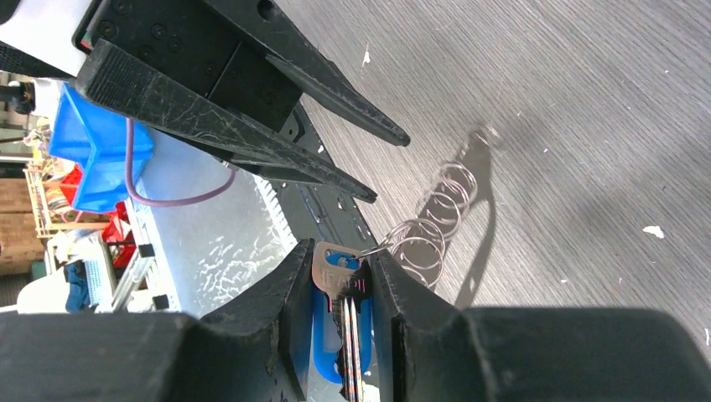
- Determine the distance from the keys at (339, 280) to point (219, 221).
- Looks like 48.1 centimetres.
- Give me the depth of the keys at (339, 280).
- Roughly 12.7 centimetres.
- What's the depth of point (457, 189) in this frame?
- That's 30.8 centimetres.
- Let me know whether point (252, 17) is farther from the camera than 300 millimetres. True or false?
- false
